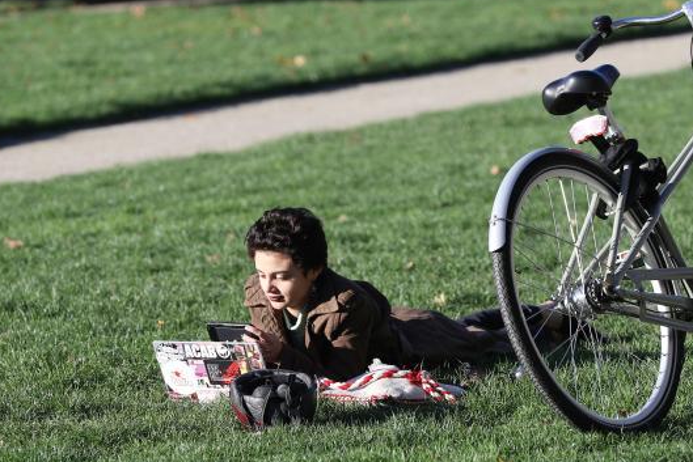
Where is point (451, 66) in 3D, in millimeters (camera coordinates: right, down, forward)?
(906, -1427, 26877)

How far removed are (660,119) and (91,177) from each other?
411 cm

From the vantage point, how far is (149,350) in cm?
1203

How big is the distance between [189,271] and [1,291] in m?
0.95

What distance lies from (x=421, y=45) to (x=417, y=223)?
12338 mm

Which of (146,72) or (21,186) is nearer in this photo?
(21,186)

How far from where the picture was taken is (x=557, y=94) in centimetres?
993

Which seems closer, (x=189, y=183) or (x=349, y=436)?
(x=349, y=436)

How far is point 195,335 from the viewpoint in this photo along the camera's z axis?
12.5 meters

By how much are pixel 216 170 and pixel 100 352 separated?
23.0 ft

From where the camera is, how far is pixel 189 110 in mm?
23582

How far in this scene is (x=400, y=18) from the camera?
31.7 metres

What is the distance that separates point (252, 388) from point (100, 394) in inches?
36.8

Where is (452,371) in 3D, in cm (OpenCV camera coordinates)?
(39, 51, 1139)

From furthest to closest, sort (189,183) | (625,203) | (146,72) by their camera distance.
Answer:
1. (146,72)
2. (189,183)
3. (625,203)

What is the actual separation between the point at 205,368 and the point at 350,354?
1.66ft

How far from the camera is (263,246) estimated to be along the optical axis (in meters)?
10.6

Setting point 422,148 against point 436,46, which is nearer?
point 422,148

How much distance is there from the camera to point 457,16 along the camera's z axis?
31.9 meters

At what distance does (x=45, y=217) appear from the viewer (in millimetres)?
16804

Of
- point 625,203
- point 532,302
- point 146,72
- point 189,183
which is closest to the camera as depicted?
point 625,203

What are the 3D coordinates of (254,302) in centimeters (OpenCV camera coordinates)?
(-32, 25, 1101)

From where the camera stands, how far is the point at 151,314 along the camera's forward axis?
42.7 ft
